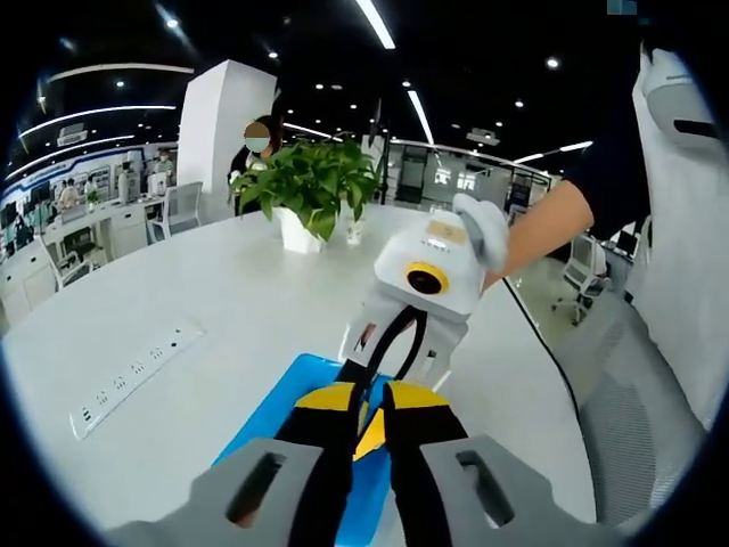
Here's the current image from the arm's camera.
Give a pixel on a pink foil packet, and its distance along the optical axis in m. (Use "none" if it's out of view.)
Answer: none
